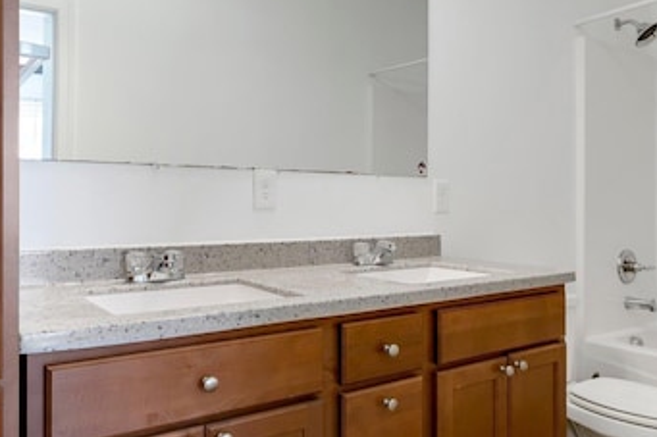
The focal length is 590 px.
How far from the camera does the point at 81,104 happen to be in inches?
58.4

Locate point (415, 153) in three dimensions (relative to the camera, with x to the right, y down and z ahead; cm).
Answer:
(31, -24, 218)

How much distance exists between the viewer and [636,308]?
10.2 feet

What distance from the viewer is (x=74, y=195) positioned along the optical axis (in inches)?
57.9

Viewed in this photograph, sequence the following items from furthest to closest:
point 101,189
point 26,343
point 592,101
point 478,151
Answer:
point 592,101
point 478,151
point 101,189
point 26,343

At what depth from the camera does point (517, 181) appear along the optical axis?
254 cm

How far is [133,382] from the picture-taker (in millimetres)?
1012

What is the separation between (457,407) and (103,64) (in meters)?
1.29

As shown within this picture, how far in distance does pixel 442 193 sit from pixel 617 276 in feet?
4.17

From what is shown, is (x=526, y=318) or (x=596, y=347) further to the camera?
(x=596, y=347)

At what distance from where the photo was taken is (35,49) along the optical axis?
1.40 metres

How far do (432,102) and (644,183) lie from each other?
160 cm

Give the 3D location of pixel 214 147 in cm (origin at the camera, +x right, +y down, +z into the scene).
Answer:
(-34, -21, 170)

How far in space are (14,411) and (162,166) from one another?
33.3 inches

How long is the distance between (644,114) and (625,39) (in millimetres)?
422

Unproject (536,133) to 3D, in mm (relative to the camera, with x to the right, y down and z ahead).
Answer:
(885, -367, 2623)

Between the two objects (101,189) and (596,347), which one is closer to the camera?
(101,189)

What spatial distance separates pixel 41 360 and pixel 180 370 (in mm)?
242

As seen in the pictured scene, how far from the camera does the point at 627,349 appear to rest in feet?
8.84

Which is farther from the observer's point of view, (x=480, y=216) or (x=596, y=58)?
(x=596, y=58)

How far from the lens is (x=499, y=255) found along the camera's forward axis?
247 centimetres

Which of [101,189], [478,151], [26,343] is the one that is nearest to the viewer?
[26,343]

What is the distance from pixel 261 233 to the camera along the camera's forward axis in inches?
70.9
